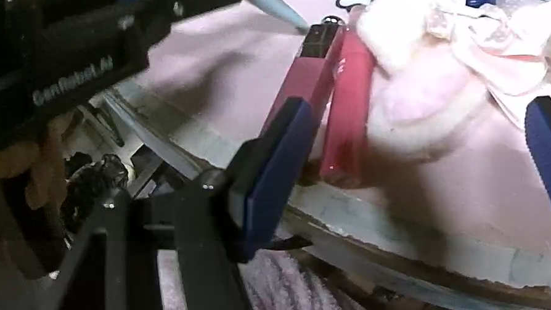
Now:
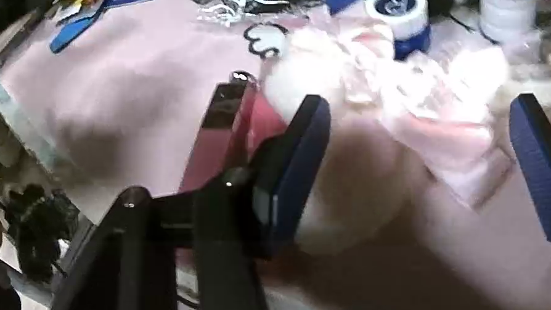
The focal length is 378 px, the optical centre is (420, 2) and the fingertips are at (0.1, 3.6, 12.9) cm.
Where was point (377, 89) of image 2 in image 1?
[452, 26]
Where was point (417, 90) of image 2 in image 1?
[485, 30]
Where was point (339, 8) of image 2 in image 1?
out of view
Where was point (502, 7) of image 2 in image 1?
out of view
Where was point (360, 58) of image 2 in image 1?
[440, 2]
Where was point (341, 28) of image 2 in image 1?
out of view
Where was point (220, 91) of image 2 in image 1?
[315, 30]
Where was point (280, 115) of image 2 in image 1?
[369, 47]
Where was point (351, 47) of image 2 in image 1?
out of view
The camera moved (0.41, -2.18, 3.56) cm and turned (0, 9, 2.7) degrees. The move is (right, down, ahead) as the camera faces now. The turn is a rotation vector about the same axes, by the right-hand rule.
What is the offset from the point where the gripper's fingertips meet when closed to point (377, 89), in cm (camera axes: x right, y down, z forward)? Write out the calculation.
Match in image 1: (452, 26)
Lens distortion: small
Corrected for the turn = (452, 26) rotated by (0, -9, -2.7) degrees = (394, 26)
Disparity in y = 26 − 89 = -63 px
Pixels from centre = 26 − 2 = 24 px
Depth = (focal length × move down − pixels from centre × move ahead) ÷ disparity = (378 × (-2.18) − 24 × 3.56) ÷ (-63) = (-824.04 − 85.44) ÷ (-63) = -909.48 ÷ (-63) = 14.4 cm
Right of the camera = (x − centre x) × depth ÷ focal length = (377 − 420) × 14.4 ÷ 378 = -1.6 cm
Down from the camera = (y − centre y) × depth ÷ focal length = (89 − 2) × 14.4 ÷ 378 = 3.3 cm
Offset = (right, down, depth) − fingertips = (-1.6, 3.3, 14.4) − (0.1, 3.6, 12.9) = (-1.7, -0.3, 1.5) cm
Would the fingertips close on that exact spot? no
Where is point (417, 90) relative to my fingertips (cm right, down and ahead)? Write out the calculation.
Match in image 1: (485, 30)
Lens distortion: small
Corrected for the turn = (485, 30) rotated by (0, -9, -2.7) degrees = (426, 28)
Disparity in y = 28 − 90 = -62 px
Pixels from centre = 28 − 2 = 26 px
Depth = (focal length × move down − pixels from centre × move ahead) ÷ disparity = (378 × (-2.18) − 26 × 3.56) ÷ (-62) = (-824.04 − 92.56) ÷ (-62) = -916.6 ÷ (-62) = 14.8 cm
Right of the camera = (x − centre x) × depth ÷ focal length = (417 − 420) × 14.8 ÷ 378 = -0.1 cm
Down from the camera = (y − centre y) × depth ÷ focal length = (90 − 2) × 14.8 ÷ 378 = 3.4 cm
Offset = (right, down, depth) − fingertips = (-0.1, 3.4, 14.8) − (0.1, 3.6, 12.9) = (-0.2, -0.2, 1.9) cm
Would the fingertips close on that exact spot? no
